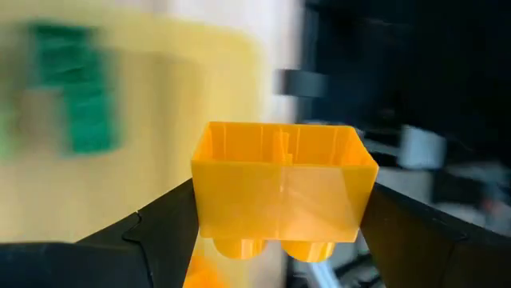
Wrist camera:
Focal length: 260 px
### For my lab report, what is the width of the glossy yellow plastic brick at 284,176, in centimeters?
About 6.2cm.

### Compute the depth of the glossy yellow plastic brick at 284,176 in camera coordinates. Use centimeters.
Roughly 8.9cm.

